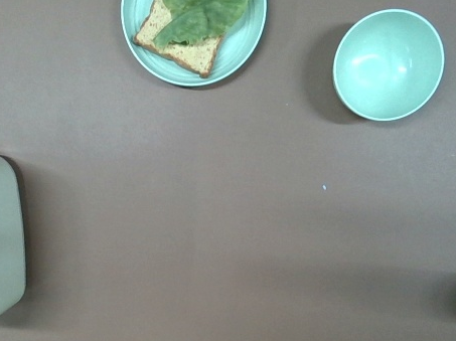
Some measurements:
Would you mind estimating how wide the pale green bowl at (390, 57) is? About 133 mm.
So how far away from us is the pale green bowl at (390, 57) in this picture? About 525 mm.
